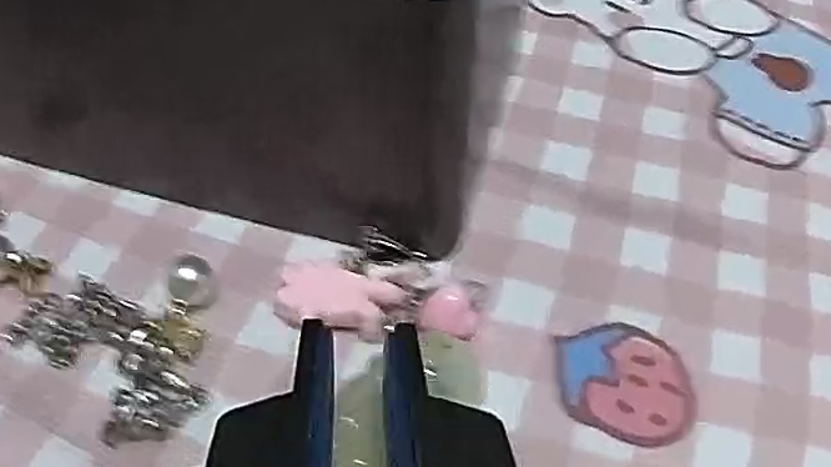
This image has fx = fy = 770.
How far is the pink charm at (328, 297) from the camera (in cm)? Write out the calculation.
Real size ~ 2.5 cm
Edges: (279, 288), (394, 311)
Size in the image = sqrt((394 - 279)**2 + (311 - 288)**2) = 117 px
Depth = focal length * real size / size in the image = 770 * 2.5 / 117 = 16.5 cm
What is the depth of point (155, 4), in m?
0.146
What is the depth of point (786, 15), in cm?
24.0
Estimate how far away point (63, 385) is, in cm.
14.9
